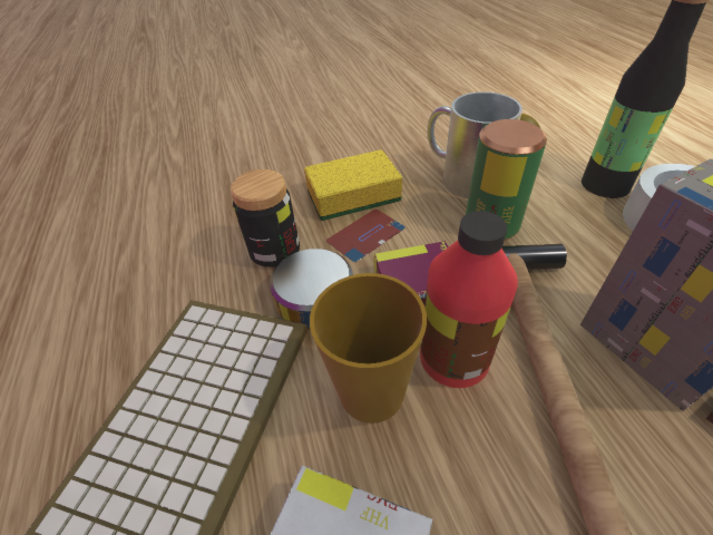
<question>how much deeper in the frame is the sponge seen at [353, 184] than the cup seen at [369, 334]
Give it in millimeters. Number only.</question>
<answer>163</answer>
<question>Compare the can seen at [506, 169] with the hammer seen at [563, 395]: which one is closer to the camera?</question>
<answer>hammer</answer>
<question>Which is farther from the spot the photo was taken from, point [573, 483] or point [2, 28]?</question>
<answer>point [2, 28]</answer>
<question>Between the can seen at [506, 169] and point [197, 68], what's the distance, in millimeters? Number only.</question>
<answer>778</answer>
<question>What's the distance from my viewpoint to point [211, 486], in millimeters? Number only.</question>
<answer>306</answer>
